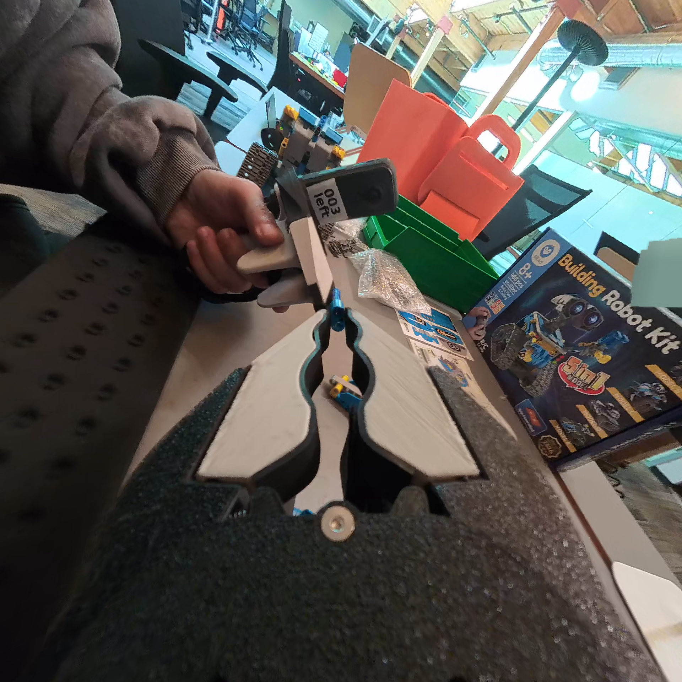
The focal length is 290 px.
camera to the kit box @ (590, 346) distance pls -> Somewhere near 0.40 m.
How far is it from the kit box @ (590, 346) over to point (390, 114)? -> 0.76 m
Judge whether point (574, 340) lies more than 0.2 m away from the camera. -> yes
Checking: how far is point (251, 34) from point (443, 168)? -> Estimated: 6.76 m.
